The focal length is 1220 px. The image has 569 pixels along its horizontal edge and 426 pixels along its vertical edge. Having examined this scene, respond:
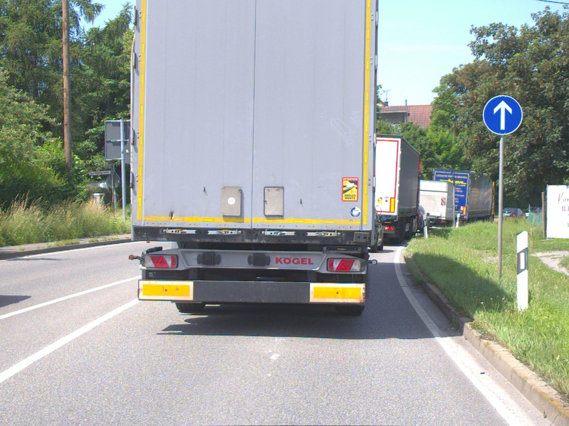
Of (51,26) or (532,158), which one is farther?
(51,26)

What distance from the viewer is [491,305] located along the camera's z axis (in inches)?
566

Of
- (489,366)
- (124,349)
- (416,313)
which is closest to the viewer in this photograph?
(489,366)

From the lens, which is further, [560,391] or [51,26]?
[51,26]

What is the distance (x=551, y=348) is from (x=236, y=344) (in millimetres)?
3345

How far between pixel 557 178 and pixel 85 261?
74.2 feet

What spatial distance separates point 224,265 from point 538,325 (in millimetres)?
3327

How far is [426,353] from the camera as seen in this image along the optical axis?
1191 centimetres

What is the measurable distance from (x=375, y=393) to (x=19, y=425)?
288 cm

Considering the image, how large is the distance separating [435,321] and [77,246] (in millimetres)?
17912

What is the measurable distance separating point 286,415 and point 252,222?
4.26m

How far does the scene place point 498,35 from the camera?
5199cm

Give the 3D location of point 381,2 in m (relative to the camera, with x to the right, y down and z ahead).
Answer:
(1.01, -2.17, 12.58)

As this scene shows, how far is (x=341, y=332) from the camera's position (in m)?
13.1

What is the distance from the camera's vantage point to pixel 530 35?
53306mm

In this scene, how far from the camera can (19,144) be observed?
110ft

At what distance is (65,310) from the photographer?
15.5m

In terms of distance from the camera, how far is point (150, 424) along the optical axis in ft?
26.4

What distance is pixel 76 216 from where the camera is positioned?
36.7m

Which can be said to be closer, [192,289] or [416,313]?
[192,289]

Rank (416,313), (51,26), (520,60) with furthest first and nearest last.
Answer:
(51,26), (520,60), (416,313)

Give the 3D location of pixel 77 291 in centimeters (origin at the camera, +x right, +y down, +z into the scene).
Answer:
(-311, 118, 1836)

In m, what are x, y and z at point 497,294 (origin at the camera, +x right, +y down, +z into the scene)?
(2.78, 1.06, 15.91)
